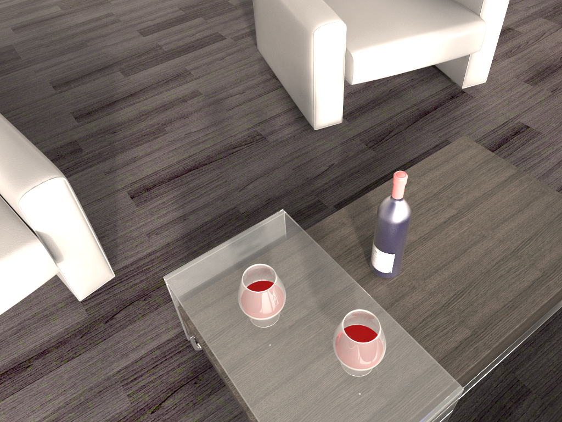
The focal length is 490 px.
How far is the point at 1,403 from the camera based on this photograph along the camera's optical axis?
1.45m

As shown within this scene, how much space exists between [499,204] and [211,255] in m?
0.93

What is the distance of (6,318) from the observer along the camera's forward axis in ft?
5.42

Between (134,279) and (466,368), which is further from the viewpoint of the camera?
(134,279)

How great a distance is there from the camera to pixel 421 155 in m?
2.12

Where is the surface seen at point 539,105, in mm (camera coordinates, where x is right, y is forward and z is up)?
(1234, 2324, 415)

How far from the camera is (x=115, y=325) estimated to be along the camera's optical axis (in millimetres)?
1611

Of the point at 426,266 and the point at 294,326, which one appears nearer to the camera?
the point at 294,326

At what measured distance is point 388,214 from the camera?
121 cm

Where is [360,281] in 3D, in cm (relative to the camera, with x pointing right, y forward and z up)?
(23, 139, -25)

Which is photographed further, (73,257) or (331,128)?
(331,128)

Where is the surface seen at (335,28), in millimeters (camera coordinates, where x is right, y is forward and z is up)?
(214, 1902, 640)

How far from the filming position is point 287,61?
89.1 inches

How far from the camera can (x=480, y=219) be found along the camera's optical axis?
5.00 feet

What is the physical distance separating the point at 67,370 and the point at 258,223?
2.48 feet

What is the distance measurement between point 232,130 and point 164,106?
43 centimetres

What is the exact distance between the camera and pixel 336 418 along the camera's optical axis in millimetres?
1032

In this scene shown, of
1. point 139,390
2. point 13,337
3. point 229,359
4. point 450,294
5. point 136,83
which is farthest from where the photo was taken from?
point 136,83

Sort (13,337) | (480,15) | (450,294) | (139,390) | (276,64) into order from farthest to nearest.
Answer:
(276,64) > (480,15) > (13,337) > (139,390) > (450,294)

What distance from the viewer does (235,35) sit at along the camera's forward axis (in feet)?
9.73

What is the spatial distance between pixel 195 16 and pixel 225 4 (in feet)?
0.80

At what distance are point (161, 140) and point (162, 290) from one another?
0.85m

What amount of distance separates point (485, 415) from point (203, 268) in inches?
34.7
